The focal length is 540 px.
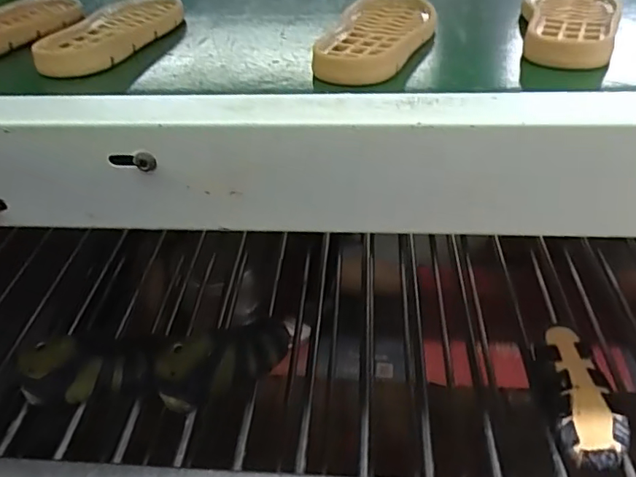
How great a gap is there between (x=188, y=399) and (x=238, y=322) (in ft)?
0.328

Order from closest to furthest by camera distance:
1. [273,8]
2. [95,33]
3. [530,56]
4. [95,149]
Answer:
[95,149] < [530,56] < [95,33] < [273,8]

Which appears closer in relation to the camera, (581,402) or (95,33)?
(95,33)

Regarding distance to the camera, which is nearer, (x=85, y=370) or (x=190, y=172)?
(x=190, y=172)

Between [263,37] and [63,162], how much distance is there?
7.79 inches

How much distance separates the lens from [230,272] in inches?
23.76

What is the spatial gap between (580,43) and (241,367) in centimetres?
46.0

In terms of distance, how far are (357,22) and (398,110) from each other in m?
0.170

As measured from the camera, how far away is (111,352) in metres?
0.622

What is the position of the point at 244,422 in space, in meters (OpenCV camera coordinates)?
(-0.081, 0.203, 0.593)

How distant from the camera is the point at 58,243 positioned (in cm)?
81.8

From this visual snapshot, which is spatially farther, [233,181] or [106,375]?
[106,375]

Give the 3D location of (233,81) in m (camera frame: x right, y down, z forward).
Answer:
(-0.059, -0.110, 0.382)

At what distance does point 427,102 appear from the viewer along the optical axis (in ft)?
1.051

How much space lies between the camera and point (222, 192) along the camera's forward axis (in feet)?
1.138

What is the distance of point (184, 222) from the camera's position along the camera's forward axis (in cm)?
36.5

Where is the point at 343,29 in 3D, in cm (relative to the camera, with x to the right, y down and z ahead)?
(2.0, -16.6, 43.3)

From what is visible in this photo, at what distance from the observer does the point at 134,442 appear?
59.1 cm

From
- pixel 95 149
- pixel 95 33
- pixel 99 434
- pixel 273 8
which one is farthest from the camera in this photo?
pixel 99 434

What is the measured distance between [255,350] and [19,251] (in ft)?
1.572

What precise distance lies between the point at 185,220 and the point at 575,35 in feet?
0.998

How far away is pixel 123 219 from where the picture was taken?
363 millimetres

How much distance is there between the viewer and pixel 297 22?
0.478 metres
